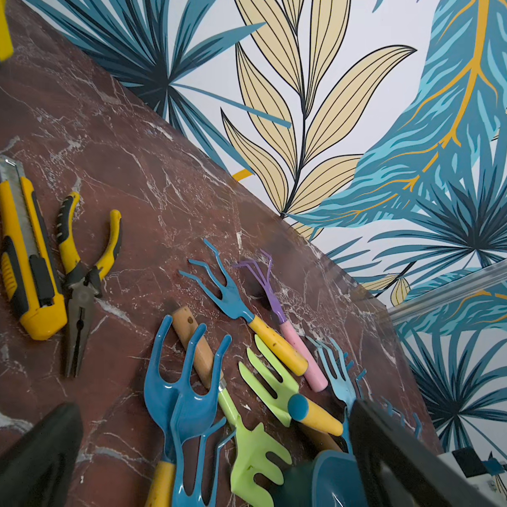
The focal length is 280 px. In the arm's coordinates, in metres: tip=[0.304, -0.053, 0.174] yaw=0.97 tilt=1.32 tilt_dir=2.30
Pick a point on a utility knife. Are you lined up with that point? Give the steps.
Utility knife: at (28, 250)
Going straight down, the gripper lands at: (44, 473)
Offset right in the picture ~ -0.069 m
Offset up in the picture ~ 0.127 m
Picture right, in the arm's axes = (cos(yaw), sin(yaw)) = (cos(0.97), sin(0.97)) = (0.565, 0.825)
Picture up, in the arm's axes = (-sin(yaw), cos(yaw)) = (-0.825, 0.565)
Move = offset right * picture right + offset up * picture up = -0.069 * (0.565, 0.825) + 0.127 * (-0.825, 0.565) = (-0.144, 0.015) m
Target = tip + move = (0.304, -0.053) + (-0.144, 0.015) = (0.160, -0.038) m
Distance to move = sqrt((-0.144)**2 + 0.015**2) = 0.145 m
Lined up (within 0.02 m)? 0.145 >= 0.02, so no
